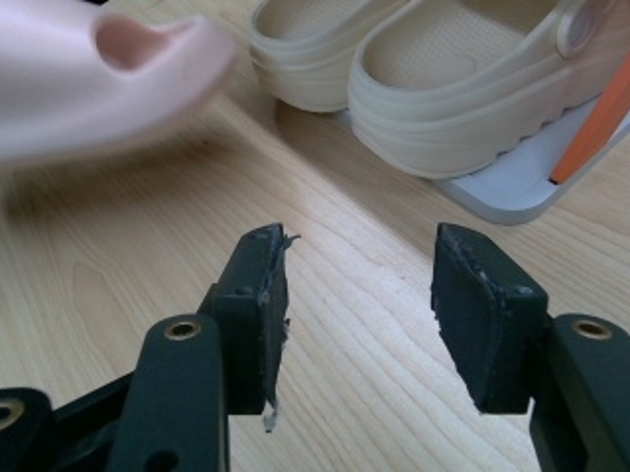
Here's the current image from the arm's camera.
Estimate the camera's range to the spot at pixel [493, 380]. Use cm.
8 cm

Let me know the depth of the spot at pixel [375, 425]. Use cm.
18 cm

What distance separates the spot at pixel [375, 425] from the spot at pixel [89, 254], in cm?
21 cm

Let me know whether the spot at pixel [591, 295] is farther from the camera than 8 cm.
yes

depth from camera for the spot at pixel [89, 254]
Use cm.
28 cm

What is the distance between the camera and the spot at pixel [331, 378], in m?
0.20 m

